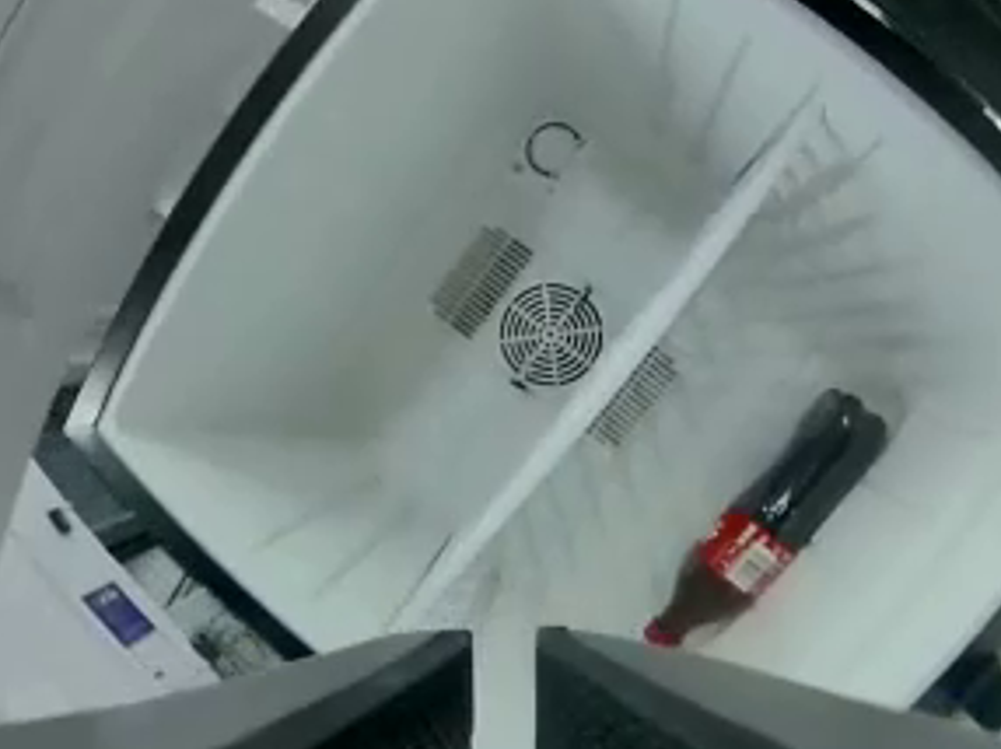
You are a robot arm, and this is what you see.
What would you say the width of the small round fan grille at (554,334) is? Answer: 8.1 centimetres
What's the spatial distance between the small round fan grille at (554,334) and the bottle at (771,509)? Answer: 20.3 centimetres
Find which of the bottle at (771,509) and the small round fan grille at (554,334) lies farther from the camera. Answer: The small round fan grille
